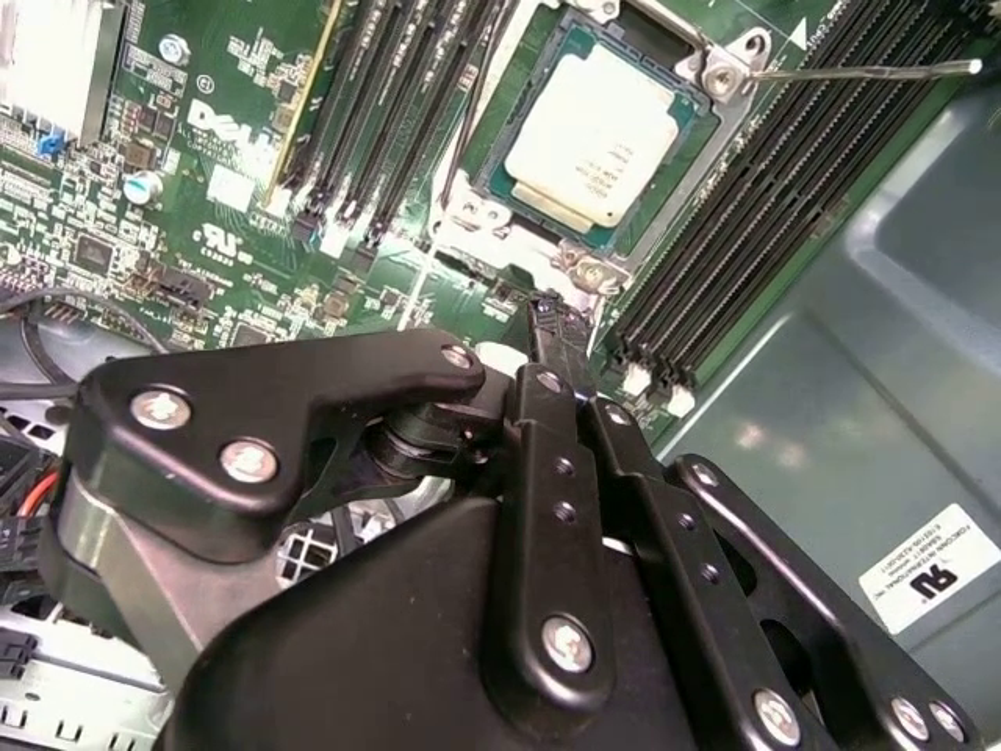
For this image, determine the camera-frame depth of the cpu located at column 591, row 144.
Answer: 0.186 meters
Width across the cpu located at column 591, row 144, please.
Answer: 0.042 meters
